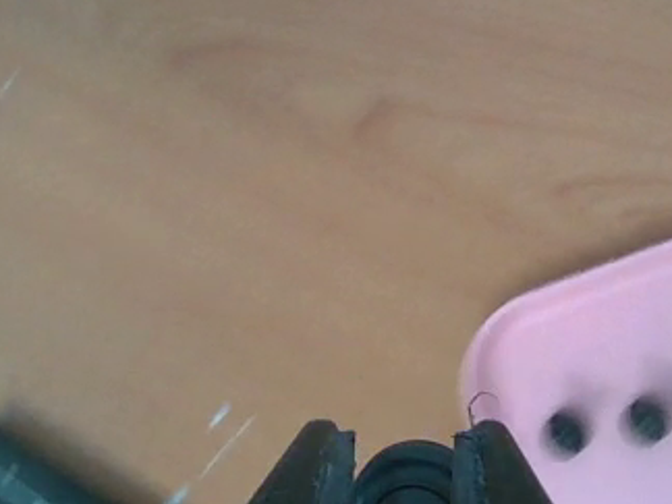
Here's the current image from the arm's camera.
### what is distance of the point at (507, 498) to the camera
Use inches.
2.8 inches

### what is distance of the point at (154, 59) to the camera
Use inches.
15.8 inches

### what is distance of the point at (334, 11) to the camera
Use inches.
14.7 inches

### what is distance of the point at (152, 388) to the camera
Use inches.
14.1 inches

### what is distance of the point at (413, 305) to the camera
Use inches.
12.9 inches

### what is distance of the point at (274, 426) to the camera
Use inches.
13.2 inches

